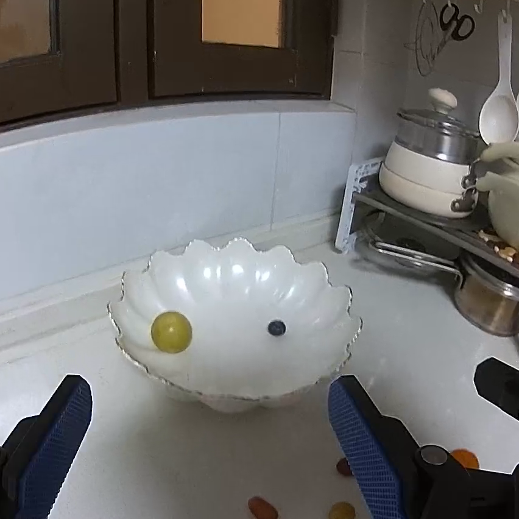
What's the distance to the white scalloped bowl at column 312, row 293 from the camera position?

18.7 inches

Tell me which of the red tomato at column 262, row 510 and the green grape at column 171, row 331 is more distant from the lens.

the green grape

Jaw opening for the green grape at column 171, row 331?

1.9 inches

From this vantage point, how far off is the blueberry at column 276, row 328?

17.7 inches

